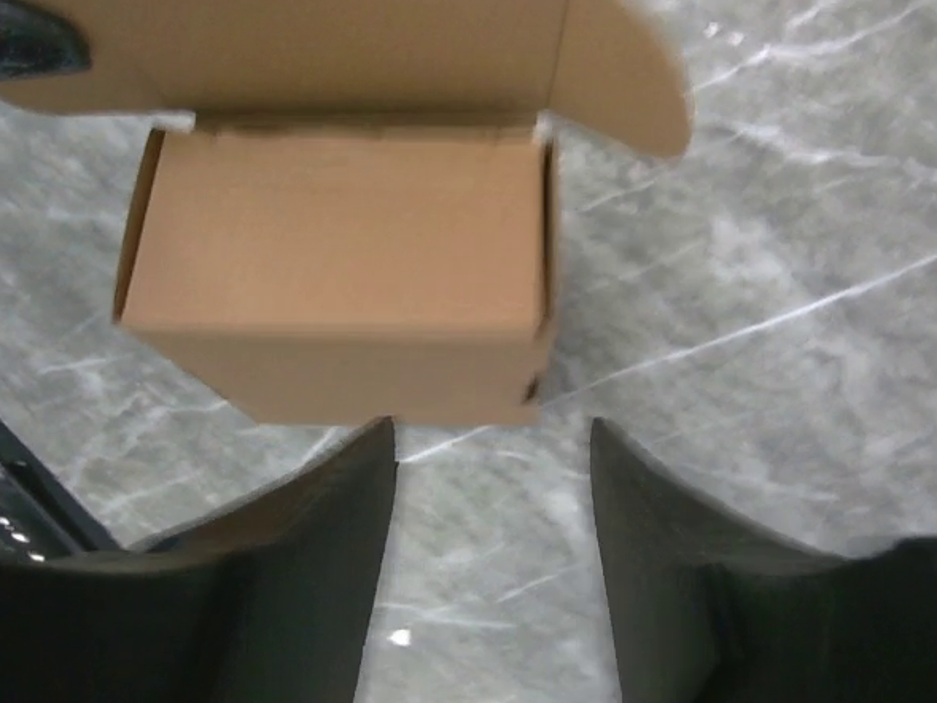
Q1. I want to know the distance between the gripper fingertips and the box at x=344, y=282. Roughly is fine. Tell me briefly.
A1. The box at x=344, y=282 is 0.05 m away.

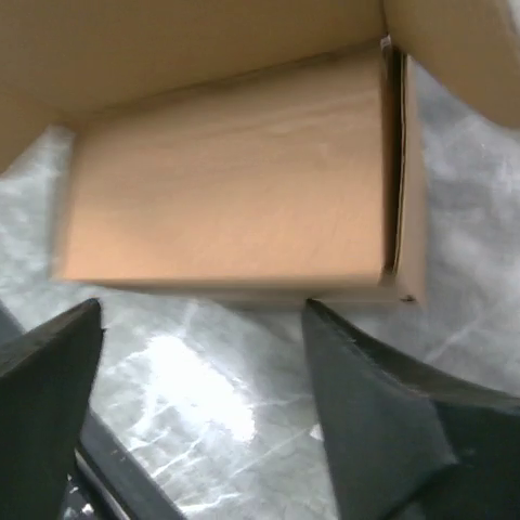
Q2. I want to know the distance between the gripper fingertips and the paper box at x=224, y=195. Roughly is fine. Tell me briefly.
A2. The paper box at x=224, y=195 is 0.05 m away.

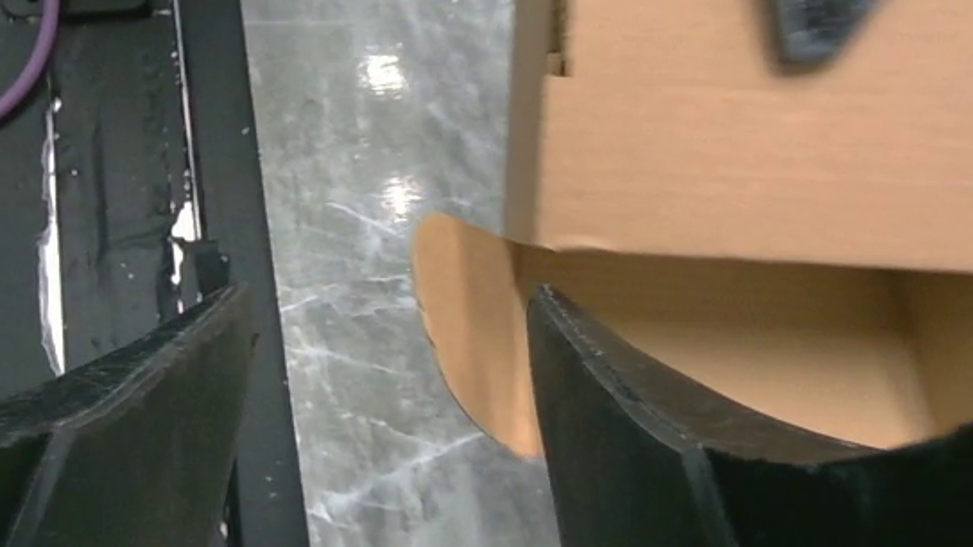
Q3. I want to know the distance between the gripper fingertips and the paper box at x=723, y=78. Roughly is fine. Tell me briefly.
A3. The paper box at x=723, y=78 is 0.08 m away.

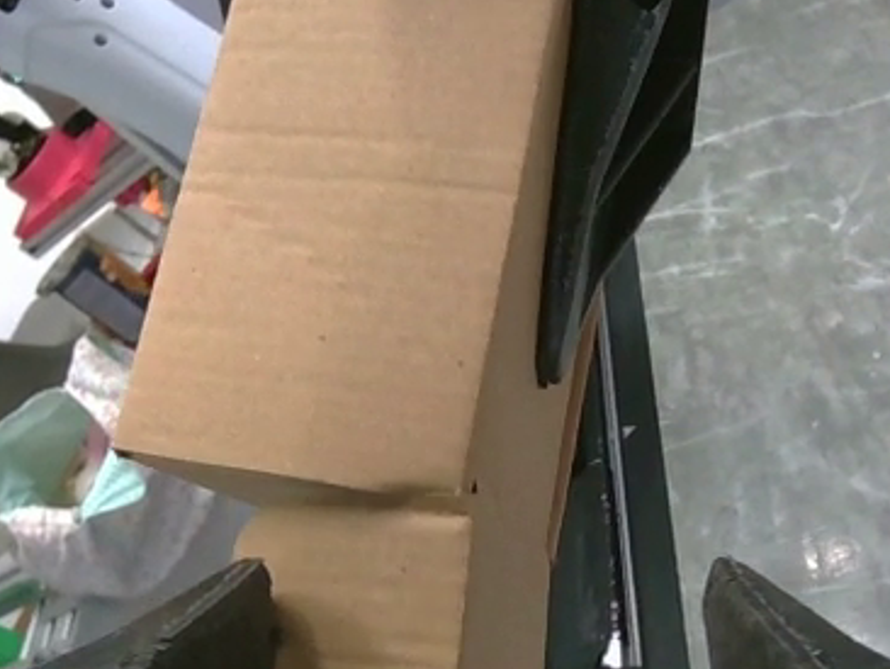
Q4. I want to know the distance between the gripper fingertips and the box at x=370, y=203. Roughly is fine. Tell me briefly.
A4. The box at x=370, y=203 is 0.06 m away.

